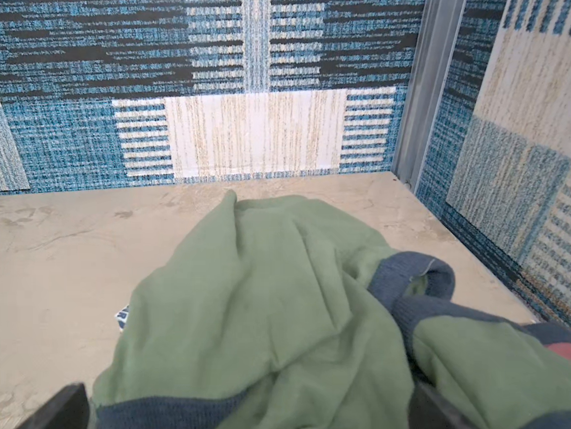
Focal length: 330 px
Query: Is the point at x=242, y=394 farther from the camera than the point at x=404, y=40, or is it the other way around?
Result: the point at x=404, y=40
Query: How much more distant from the viewpoint is the point at x=453, y=152 than the point at x=140, y=262 (inches)?
Result: 5.6 inches, approximately.
Query: I'm checking: the point at x=507, y=102 further than 20 inches from the camera?
Result: Nope.
Query: Report the depth value at the point at x=280, y=409. Answer in inches.
Result: 4.7 inches from the camera.
